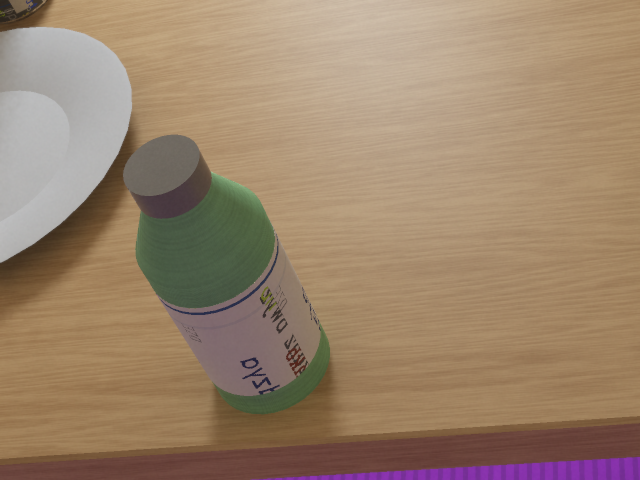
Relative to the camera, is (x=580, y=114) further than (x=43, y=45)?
No

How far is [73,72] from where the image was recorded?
73.4cm

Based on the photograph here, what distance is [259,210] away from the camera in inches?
20.02

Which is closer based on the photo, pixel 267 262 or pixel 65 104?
pixel 267 262

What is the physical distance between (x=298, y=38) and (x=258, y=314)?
24.1cm

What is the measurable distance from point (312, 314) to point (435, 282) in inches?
2.43

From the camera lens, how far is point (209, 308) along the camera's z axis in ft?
1.661

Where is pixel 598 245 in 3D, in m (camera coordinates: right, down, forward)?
(0.120, 0.002, 0.569)

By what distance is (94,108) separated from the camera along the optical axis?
0.709m

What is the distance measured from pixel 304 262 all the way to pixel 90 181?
0.129 meters

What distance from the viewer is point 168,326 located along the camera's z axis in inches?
24.04

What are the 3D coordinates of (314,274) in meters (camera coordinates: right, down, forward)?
(-0.003, 0.016, 0.605)

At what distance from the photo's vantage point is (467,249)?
58.8 cm

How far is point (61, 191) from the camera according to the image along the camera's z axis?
0.674 metres

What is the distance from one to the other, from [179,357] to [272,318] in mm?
89

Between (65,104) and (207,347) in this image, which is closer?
(207,347)

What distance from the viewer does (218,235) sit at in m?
0.492
